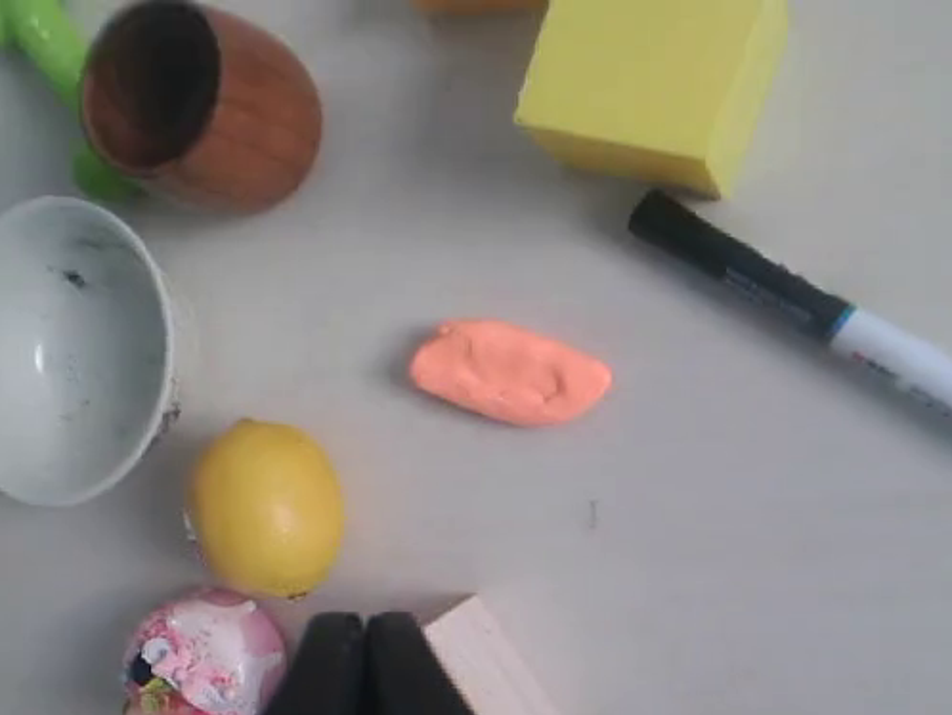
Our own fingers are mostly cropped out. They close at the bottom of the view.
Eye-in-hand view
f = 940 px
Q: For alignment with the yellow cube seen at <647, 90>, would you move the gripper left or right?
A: Right
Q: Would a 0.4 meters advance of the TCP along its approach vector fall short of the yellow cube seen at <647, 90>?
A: No
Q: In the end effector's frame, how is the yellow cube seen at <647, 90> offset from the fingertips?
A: Right by 0.085 meters / up by 0.067 meters / forward by 0.191 meters
